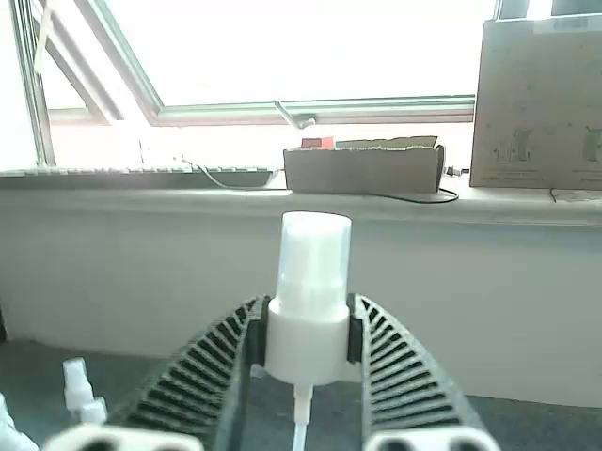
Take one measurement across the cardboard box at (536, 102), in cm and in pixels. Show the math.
Actual span: about 18.0 cm
Endpoints: (536, 21), (536, 187)
Apparent span = 187 - 21 = 166 px
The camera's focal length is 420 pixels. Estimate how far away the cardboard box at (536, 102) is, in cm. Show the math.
Distance = focal length * actual span / apparent span = 420 * 18.0 / 166 = 45.5 cm
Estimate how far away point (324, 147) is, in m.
0.48
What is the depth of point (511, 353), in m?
0.52
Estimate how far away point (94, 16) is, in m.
0.90
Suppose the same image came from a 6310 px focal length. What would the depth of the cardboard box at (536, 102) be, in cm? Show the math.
Distance = focal length * actual span / apparent span = 6310 * 18.0 / 166 = 684.2 cm
